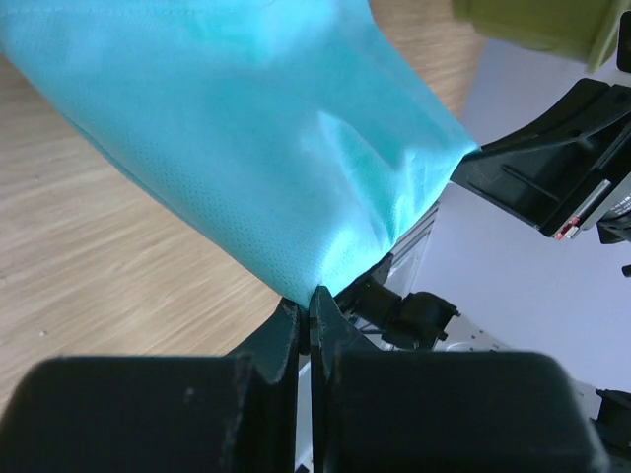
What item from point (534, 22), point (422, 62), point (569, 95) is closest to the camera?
point (569, 95)

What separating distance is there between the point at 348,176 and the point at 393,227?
1.31 inches

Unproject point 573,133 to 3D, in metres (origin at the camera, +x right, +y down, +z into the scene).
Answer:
(0.163, -0.067, 0.243)

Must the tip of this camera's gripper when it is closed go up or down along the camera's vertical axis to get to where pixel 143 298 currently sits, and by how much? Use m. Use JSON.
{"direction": "down", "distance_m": 0.023}

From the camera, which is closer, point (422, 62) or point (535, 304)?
point (422, 62)

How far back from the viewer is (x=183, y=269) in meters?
0.288

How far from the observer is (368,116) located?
8.61 inches

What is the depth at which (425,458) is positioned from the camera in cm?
2.9

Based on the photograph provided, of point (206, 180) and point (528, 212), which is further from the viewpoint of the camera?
point (528, 212)

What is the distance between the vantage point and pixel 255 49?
201mm

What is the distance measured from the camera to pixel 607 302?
686 mm

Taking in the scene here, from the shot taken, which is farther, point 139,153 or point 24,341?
point 24,341

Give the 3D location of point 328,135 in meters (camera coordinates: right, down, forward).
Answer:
(0.006, -0.050, 0.188)

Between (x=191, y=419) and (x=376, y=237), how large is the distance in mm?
155

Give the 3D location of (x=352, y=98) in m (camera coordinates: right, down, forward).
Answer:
(0.021, -0.081, 0.222)

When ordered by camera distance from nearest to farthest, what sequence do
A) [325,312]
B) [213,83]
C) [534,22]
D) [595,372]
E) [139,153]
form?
[325,312], [139,153], [213,83], [534,22], [595,372]

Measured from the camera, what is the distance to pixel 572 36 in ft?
1.241

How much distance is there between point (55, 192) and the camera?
0.622 feet

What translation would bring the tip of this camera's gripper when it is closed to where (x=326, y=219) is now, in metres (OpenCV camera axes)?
(0.007, -0.026, 0.005)

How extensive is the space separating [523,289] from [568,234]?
58.0 centimetres

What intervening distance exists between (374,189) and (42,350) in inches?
8.24

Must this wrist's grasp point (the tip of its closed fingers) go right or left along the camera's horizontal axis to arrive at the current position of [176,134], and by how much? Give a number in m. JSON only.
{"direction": "left", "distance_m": 0.051}

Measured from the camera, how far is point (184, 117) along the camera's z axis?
0.156 m

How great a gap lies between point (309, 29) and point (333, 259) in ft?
0.507

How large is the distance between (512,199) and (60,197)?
0.905ft

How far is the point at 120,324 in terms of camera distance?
0.857 ft

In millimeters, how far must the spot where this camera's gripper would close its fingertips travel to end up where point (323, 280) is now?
11
